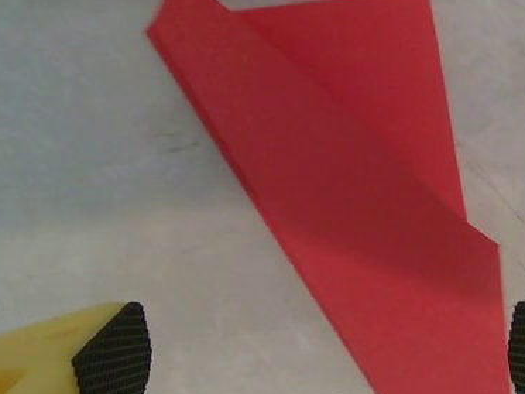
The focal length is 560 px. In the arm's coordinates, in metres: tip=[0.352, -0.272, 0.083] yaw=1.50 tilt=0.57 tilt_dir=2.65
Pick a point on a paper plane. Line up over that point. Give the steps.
Paper plane: pixel (346, 163)
Spot straight below the gripper: (269, 261)
Gap right in the image ~ 0.022 m
Gap up in the image ~ 0.028 m
Image right, in the arm's axes = (cos(yaw), sin(yaw)) = (cos(1.50), sin(1.50)) = (0.071, 0.997)
Image up, in the arm's axes = (-sin(yaw), cos(yaw)) = (-0.997, 0.071)
Move = gap right * image right + gap up * image up = 0.022 * (0.071, 0.997) + 0.028 * (-0.997, 0.071) = (-0.026, 0.024) m
Target = tip + move = (0.352, -0.272) + (-0.026, 0.024) = (0.326, -0.248) m
Length of the move = sqrt((-0.026)**2 + 0.024**2) = 0.035 m
Lined up already (within 0.02 m)? 0.035 >= 0.02, so no
